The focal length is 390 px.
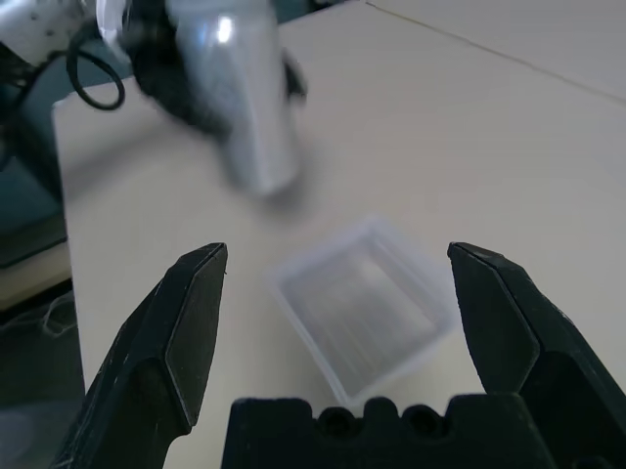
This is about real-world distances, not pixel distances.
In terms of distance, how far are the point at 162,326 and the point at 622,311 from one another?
12.87 inches

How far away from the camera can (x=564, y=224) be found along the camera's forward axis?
13.33 inches

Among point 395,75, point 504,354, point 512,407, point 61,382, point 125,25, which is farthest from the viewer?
point 61,382

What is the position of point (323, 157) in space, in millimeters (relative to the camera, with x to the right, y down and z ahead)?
(19, -90, 460)

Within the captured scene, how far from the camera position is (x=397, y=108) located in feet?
1.67

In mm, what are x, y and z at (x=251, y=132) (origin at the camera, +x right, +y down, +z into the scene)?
(-35, -64, 246)

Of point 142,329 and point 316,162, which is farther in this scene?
point 316,162

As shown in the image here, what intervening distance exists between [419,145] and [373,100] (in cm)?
12.6

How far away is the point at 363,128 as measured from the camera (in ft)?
1.61

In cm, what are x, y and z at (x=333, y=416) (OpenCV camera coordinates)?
(0.4, 3.0, 6.4)

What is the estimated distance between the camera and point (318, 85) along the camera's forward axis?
595 millimetres

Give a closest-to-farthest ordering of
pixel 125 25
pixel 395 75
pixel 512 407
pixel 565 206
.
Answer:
pixel 512 407 < pixel 125 25 < pixel 565 206 < pixel 395 75

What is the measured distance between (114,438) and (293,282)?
27.5 centimetres

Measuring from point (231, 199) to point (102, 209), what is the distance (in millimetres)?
159

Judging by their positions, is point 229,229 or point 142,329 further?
point 229,229

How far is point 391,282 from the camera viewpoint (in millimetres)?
322

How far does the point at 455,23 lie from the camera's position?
68.4cm

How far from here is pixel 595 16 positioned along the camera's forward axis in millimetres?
613

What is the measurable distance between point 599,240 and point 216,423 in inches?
13.27

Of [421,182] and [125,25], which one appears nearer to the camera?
[125,25]

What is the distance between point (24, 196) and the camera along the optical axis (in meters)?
1.23

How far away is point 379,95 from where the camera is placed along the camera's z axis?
543 millimetres

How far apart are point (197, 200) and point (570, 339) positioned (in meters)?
0.41
